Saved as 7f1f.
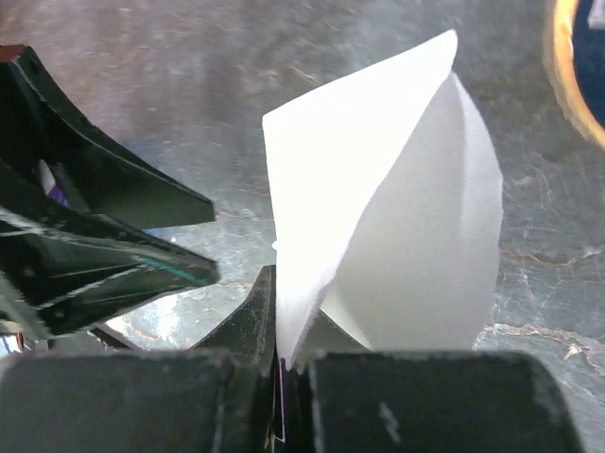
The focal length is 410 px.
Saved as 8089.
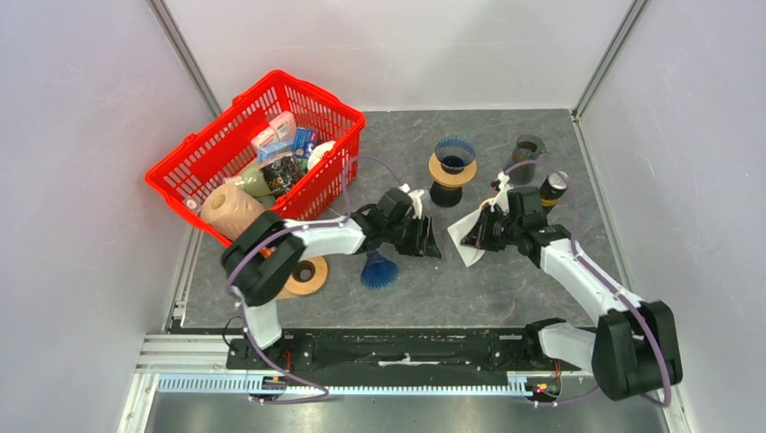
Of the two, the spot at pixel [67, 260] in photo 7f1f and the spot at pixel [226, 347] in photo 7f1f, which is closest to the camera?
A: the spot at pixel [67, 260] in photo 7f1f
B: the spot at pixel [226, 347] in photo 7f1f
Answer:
B
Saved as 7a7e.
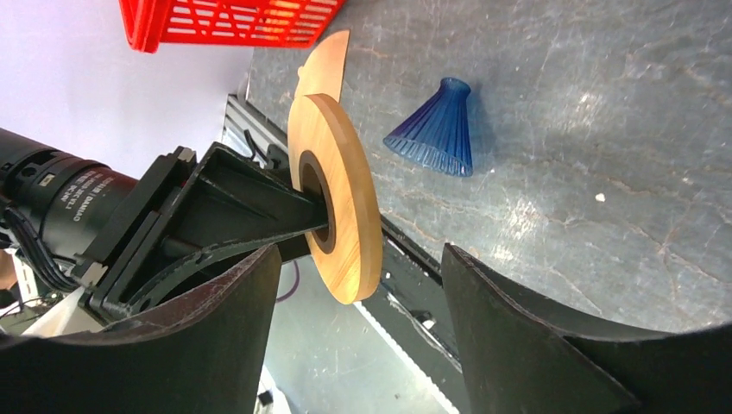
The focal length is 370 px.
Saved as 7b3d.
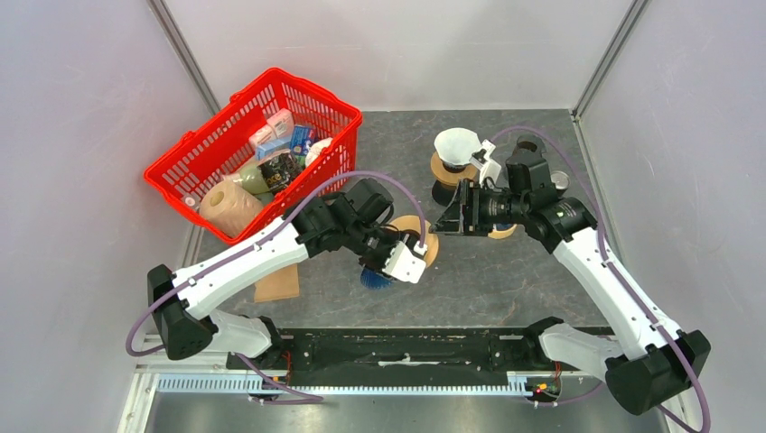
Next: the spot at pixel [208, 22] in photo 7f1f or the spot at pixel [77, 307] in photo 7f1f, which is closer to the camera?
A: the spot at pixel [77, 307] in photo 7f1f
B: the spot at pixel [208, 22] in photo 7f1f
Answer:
A
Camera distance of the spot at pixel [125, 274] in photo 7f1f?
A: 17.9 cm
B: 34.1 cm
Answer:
A
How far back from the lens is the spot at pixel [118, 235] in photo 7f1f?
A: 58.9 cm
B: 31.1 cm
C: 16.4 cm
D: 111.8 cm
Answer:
C
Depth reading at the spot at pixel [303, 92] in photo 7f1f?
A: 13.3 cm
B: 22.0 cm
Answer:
B
